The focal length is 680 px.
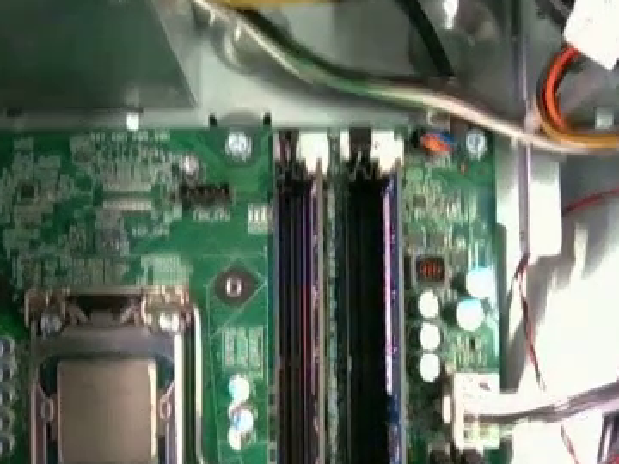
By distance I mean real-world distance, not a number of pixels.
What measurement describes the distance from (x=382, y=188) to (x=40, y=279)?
0.351 feet

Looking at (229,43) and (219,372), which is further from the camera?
(229,43)

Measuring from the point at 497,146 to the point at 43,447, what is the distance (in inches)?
6.56

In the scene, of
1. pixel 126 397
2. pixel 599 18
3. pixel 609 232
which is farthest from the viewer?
pixel 609 232

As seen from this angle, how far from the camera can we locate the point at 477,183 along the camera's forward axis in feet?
0.702

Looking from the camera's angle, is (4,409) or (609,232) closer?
(4,409)

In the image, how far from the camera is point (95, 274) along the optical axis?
20.7 centimetres

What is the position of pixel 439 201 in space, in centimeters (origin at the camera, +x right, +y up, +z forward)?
(4.0, 0.9, 21.3)

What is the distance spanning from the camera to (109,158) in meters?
0.212

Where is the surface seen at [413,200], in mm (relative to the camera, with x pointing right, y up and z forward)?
(32, 9, 212)

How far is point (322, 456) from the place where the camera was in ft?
0.650

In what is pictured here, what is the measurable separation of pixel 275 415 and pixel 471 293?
0.069 metres

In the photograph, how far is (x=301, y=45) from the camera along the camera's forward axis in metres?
0.210

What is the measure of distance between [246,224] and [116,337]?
52mm

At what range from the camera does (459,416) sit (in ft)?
0.593

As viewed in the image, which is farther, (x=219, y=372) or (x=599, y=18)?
(x=219, y=372)

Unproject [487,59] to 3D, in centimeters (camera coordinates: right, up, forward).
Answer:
(5.7, 5.5, 23.0)

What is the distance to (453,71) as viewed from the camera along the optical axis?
0.229 meters

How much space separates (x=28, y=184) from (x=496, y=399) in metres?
0.151

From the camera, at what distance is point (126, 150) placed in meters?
0.213

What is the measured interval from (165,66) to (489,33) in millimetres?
107

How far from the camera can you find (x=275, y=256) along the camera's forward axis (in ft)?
0.683

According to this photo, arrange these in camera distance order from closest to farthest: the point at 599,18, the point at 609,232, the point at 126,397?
1. the point at 599,18
2. the point at 126,397
3. the point at 609,232
